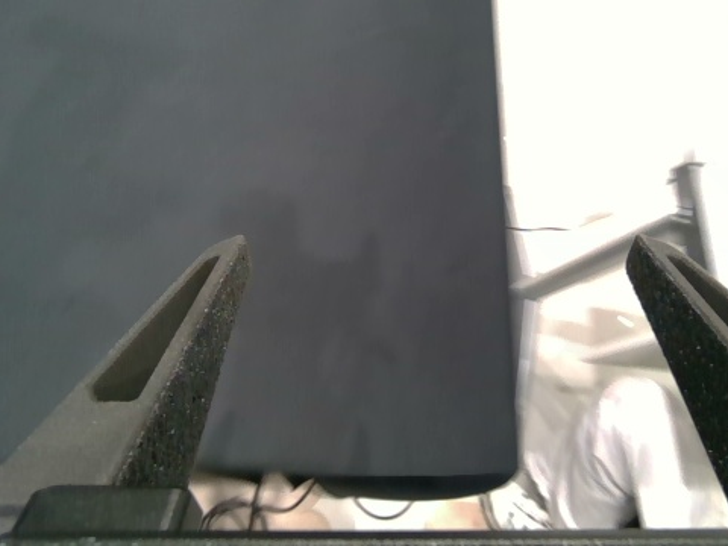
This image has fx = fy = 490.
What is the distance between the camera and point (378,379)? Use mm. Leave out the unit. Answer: 403
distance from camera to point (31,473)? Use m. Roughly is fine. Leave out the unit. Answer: 0.07
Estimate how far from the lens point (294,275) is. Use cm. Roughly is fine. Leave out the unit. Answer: 41
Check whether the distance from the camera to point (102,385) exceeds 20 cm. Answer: No
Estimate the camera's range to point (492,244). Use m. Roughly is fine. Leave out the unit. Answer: 0.46
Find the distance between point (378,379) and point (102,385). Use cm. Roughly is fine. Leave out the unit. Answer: 33
